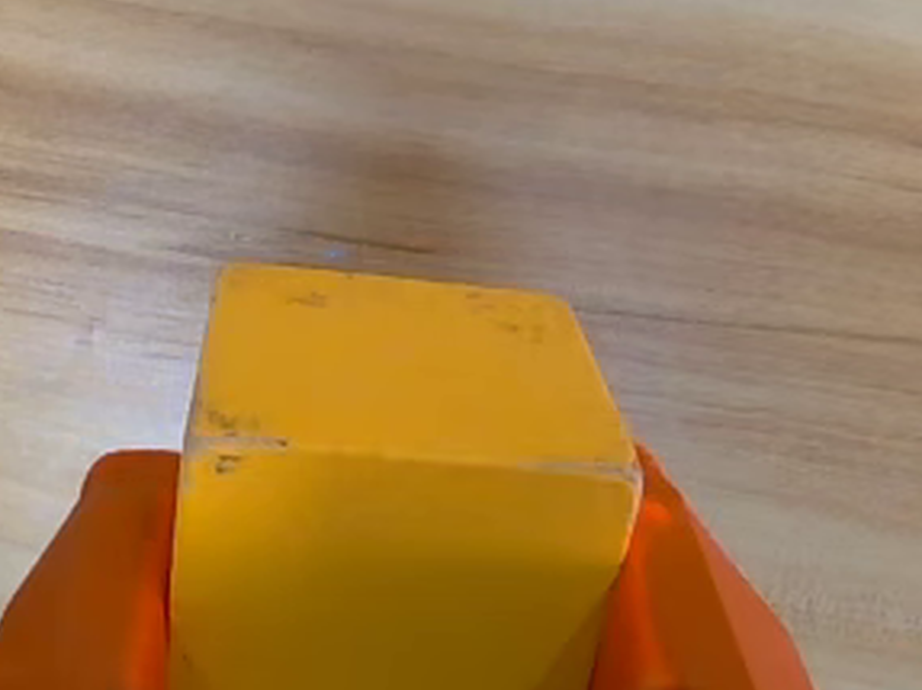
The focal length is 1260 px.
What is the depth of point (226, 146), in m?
0.238
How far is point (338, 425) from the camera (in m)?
0.120
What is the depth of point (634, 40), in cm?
22.9
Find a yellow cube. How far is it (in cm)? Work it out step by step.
Position in the image: (409, 499)
Endpoints: (177, 513), (621, 559)
Apparent size = √((621 − 177)² + (559 − 513)²) = 446 px
Physical size ≈ 4.3 cm
Distance = focal length × physical size / apparent size = 1260 × 4.3 / 446 = 12.1 cm
